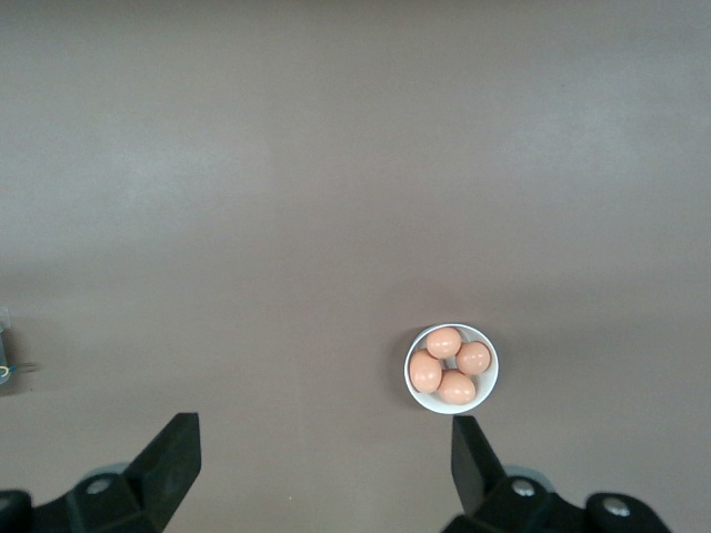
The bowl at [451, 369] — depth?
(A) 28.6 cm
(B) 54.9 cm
(B) 54.9 cm
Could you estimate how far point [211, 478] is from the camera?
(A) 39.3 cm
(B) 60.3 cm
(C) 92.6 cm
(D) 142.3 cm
(B) 60.3 cm
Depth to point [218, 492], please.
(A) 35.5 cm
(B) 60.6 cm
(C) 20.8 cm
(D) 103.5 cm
(B) 60.6 cm
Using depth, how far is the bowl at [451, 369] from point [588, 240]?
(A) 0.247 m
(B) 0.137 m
(A) 0.247 m
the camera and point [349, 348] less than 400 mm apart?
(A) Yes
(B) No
(B) No
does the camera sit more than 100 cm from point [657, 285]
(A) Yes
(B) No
(B) No
